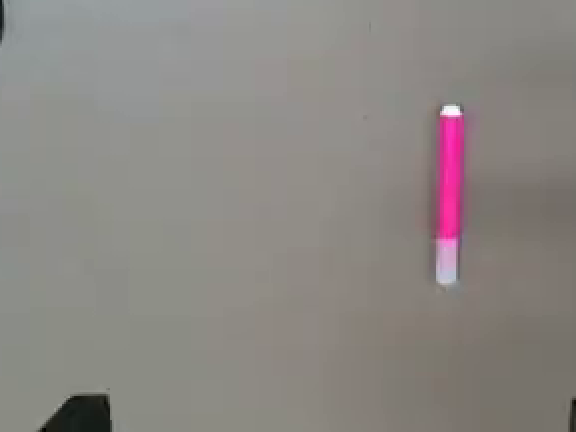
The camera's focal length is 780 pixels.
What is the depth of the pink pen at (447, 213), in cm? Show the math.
Actual span ~ 13.5 cm
Edge pixels: (445, 286), (451, 105)
Apparent span = sqrt((451 - 445)**2 + (286 - 105)**2) = 181 px
Distance from the camera = focal length * actual span / apparent span = 780 * 13.5 / 181 = 58.2 cm
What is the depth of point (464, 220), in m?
0.58
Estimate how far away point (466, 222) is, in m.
0.58
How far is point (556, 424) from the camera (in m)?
0.61
